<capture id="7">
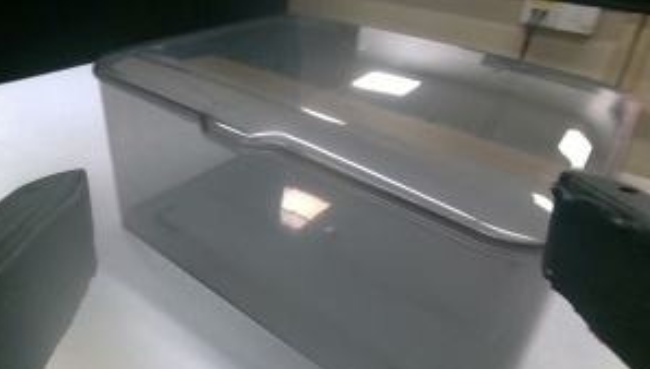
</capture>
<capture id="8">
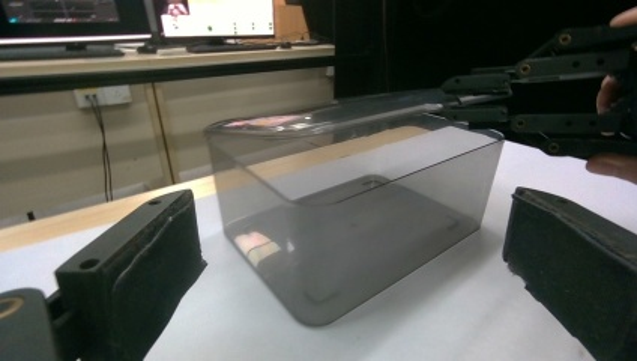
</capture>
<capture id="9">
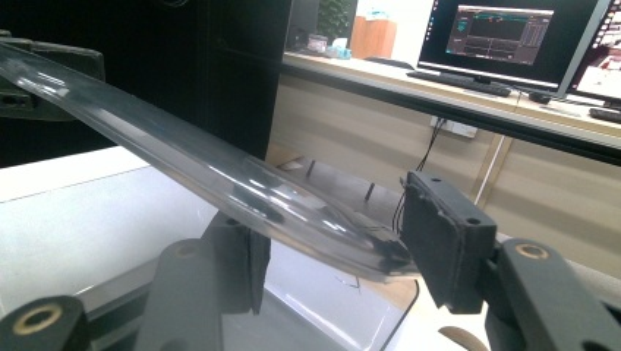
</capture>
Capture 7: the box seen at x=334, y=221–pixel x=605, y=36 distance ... 134.0 cm
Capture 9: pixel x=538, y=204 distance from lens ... 117.2 cm
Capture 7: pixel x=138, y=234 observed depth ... 27.1 cm
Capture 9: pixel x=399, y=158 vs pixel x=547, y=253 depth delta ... 134.3 cm
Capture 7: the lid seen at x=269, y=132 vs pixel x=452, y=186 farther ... the lid seen at x=269, y=132
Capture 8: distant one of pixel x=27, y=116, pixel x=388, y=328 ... pixel x=27, y=116
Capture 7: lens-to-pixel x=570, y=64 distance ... 131.2 cm
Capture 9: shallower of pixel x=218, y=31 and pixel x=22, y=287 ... pixel x=22, y=287
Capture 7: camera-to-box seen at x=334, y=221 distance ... 17.2 cm
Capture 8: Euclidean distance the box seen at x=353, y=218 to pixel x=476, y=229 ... 18.7 cm
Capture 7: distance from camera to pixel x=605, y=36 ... 124.7 cm
